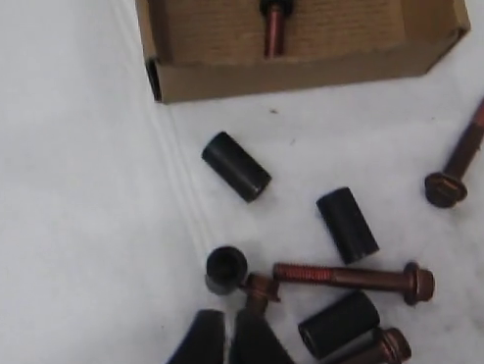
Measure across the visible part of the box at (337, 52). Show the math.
Real span ~ 15.1 cm
Opposite edges: (143, 52), (448, 52)
Span in pixels = 448 - 143 = 305 px
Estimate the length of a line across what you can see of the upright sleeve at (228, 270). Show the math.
Real span ~ 1.8 cm
Opposite edges: (206, 270), (247, 270)
Span in pixels = 247 - 206 = 41 px
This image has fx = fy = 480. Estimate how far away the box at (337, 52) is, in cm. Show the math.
Distance from the camera = focal length * real span / span in pixels = 480 * 15.1 / 305 = 23.8 cm
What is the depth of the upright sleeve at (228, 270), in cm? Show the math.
Distance from the camera = focal length * real span / span in pixels = 480 * 1.8 / 41 = 21.1 cm
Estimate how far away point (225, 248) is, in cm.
20.7
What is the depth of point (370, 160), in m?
0.254
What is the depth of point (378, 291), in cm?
23.7
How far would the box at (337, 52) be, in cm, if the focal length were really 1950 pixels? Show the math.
Distance from the camera = focal length * real span / span in pixels = 1950 * 15.1 / 305 = 96.5 cm
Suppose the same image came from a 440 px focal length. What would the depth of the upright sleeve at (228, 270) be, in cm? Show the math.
Distance from the camera = focal length * real span / span in pixels = 440 * 1.8 / 41 = 19.3 cm
